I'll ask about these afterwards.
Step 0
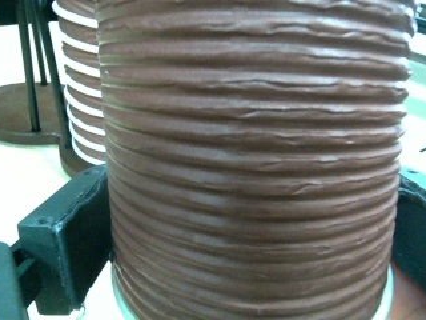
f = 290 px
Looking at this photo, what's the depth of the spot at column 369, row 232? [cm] 5.9 centimeters
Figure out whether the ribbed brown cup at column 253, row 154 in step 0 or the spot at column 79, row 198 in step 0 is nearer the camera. the ribbed brown cup at column 253, row 154 in step 0
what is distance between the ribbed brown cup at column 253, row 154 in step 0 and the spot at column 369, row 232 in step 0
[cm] 3.2 centimeters
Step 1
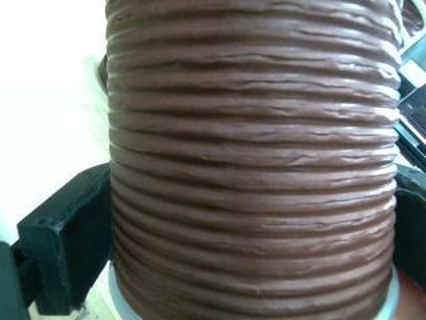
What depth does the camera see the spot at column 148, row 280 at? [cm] 6.1 centimeters
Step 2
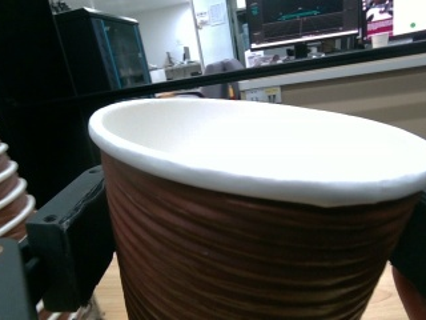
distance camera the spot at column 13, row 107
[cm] 126.6 centimeters
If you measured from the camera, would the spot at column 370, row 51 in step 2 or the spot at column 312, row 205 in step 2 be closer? the spot at column 312, row 205 in step 2
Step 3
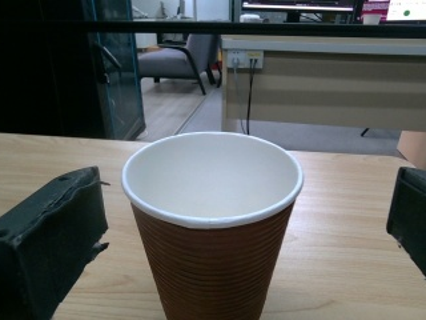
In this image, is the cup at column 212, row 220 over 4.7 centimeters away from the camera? yes
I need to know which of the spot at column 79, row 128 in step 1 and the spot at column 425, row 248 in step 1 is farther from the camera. the spot at column 79, row 128 in step 1
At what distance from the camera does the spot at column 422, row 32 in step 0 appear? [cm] 89.5 centimeters
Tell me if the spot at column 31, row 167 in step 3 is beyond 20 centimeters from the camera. yes
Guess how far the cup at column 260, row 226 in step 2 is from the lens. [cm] 4.6 centimeters
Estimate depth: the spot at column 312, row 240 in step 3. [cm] 25.0 centimeters
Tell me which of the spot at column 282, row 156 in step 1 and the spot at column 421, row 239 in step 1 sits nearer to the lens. the spot at column 282, row 156 in step 1
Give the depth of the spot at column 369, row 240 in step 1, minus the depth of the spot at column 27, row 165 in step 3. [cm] -32.1 centimeters
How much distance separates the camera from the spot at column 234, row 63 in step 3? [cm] 138.4 centimeters
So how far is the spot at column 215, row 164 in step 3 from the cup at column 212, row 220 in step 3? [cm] 7.8 centimeters
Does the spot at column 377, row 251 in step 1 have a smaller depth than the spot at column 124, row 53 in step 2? yes
